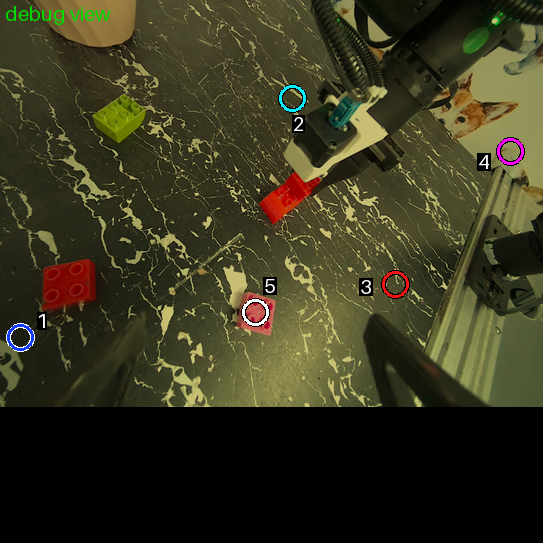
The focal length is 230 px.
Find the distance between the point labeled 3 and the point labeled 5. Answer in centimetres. approx. 22.3 centimetres
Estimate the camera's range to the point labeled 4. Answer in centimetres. approx. 59.5 centimetres
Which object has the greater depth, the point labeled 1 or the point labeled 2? the point labeled 2
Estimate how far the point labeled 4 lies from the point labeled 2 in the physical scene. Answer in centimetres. approx. 57.7 centimetres
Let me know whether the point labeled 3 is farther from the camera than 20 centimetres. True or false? true
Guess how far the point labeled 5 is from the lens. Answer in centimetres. approx. 23.1 centimetres
